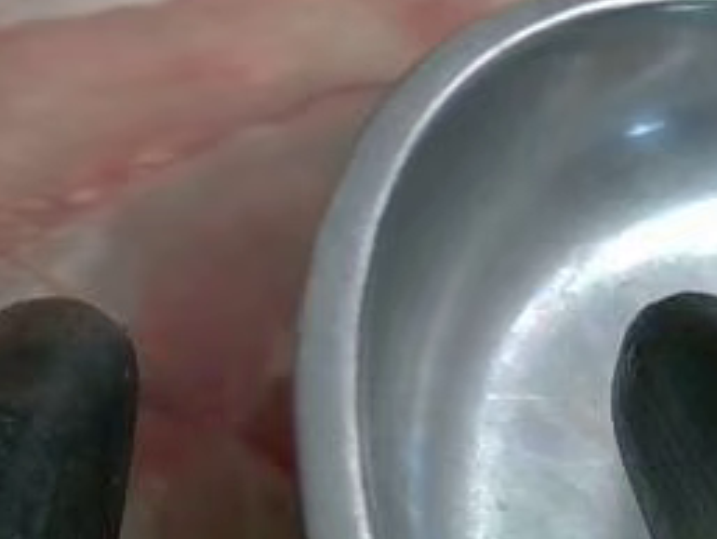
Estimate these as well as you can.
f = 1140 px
What distance is pixel x=701, y=37 from the camera at in cm? Round it.
17 cm
Let me know the depth of pixel x=447, y=303. Answer in cm. Round it.
14 cm
am i right that pixel x=205, y=191 is further from camera than pixel x=403, y=37
no
Depth of pixel x=241, y=277 from the viewer in cm? Round it.
15 cm
In terms of distance to the camera, which is greater: pixel x=126, y=515 or pixel x=654, y=65?
pixel x=654, y=65
